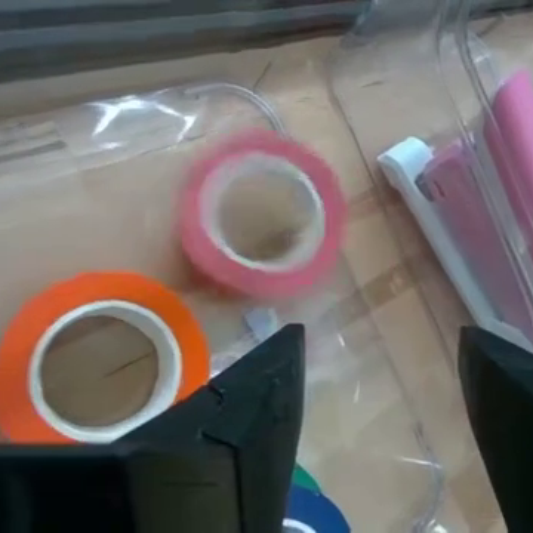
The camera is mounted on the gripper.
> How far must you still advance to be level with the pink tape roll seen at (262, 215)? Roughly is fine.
11 cm
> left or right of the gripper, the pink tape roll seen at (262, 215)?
Left
